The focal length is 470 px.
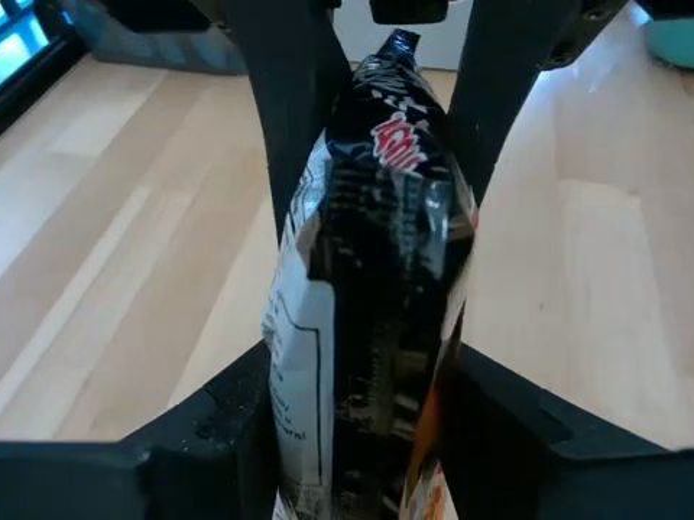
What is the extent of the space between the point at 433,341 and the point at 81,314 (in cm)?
25.3

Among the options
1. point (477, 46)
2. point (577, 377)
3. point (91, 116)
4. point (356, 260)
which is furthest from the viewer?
point (91, 116)

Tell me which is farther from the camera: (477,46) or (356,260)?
(477,46)

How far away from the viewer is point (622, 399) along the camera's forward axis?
23.0 centimetres

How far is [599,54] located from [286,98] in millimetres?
417

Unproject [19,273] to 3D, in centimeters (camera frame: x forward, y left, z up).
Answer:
(27.6, 20.5, -0.9)

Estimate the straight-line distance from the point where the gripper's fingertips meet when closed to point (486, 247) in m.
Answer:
0.197

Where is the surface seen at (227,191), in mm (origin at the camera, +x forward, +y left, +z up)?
(320, 83, 48)

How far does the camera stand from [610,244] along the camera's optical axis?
0.289m

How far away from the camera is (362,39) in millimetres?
399

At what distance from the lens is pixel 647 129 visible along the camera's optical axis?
35.6cm

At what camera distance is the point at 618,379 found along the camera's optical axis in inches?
9.31

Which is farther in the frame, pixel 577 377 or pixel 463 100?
pixel 577 377

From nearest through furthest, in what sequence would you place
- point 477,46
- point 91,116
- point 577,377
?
point 477,46, point 577,377, point 91,116

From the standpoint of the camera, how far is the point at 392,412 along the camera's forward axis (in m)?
0.071

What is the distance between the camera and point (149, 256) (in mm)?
285

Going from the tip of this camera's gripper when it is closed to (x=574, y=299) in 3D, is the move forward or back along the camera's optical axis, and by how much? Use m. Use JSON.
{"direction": "forward", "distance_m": 0.155}

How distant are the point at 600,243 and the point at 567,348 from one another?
80 millimetres

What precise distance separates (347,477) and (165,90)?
0.409 metres

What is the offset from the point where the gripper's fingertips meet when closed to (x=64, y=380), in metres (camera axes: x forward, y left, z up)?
(0.123, 0.150, -0.043)

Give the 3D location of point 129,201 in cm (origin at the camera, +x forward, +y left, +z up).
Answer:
(31.5, 15.2, 4.1)

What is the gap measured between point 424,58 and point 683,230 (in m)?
0.230

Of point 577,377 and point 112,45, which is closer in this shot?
point 577,377

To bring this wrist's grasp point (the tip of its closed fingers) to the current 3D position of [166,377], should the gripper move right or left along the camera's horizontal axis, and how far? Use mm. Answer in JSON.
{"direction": "left", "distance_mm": 95}

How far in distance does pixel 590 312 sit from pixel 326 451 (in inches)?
9.03

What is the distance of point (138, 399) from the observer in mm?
227

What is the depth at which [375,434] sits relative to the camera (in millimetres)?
72
